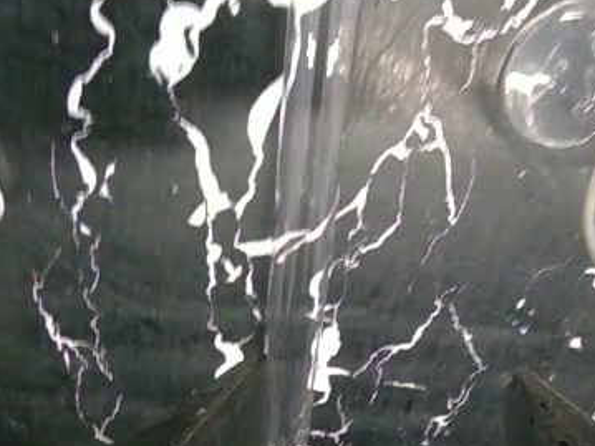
- camera-to-black table at (118, 299) distance (centimetres): 22.8
- distance from the black table at (118, 299) to the point at (425, 174) (centimetres): 10.2
- the point at (289, 106) camera distance (centimetres): 20.3
